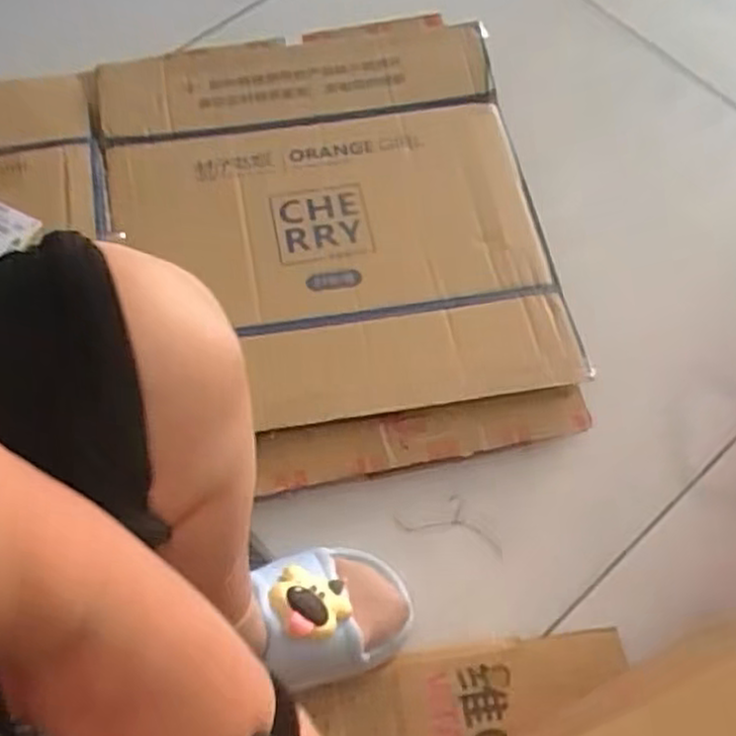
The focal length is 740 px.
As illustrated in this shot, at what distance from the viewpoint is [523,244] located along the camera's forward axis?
82.5cm

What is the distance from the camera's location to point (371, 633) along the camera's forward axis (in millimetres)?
621

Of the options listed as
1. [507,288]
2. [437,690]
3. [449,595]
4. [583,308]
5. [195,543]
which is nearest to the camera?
[195,543]

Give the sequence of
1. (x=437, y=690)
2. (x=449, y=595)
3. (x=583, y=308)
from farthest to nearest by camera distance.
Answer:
(x=583, y=308) → (x=449, y=595) → (x=437, y=690)

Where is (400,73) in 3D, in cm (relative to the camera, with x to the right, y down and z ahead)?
(3.7, -34.9, 91.3)

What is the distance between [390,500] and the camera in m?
0.705

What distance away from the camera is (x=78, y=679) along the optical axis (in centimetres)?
26.2

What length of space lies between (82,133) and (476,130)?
447 mm

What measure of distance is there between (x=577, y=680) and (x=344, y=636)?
0.714 feet

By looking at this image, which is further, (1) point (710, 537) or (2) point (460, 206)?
(2) point (460, 206)

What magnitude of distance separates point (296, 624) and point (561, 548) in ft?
0.990

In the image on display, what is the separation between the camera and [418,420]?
2.352 ft

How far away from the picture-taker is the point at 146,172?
0.842 metres

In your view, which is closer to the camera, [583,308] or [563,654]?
[563,654]

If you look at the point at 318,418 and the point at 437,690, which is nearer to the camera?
the point at 437,690

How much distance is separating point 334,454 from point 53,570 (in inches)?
17.91

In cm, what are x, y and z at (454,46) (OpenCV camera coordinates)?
(10.4, -38.8, 93.4)

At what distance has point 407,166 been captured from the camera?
0.862 metres

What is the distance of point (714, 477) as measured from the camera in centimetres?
74.9

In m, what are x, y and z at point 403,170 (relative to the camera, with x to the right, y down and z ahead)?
(0.039, -0.222, 0.860)

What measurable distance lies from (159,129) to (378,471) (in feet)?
1.592

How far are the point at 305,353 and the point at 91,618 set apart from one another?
481 millimetres

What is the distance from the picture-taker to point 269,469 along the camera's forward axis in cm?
69.0
